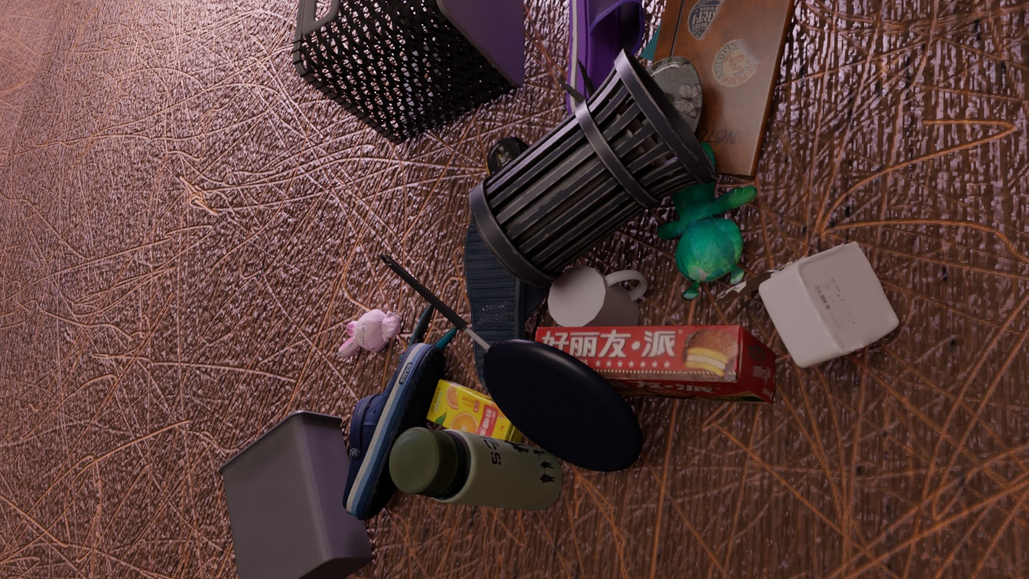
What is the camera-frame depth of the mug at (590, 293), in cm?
86.6
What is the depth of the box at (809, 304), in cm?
73.6
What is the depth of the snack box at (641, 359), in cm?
79.7
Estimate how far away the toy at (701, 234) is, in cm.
83.0
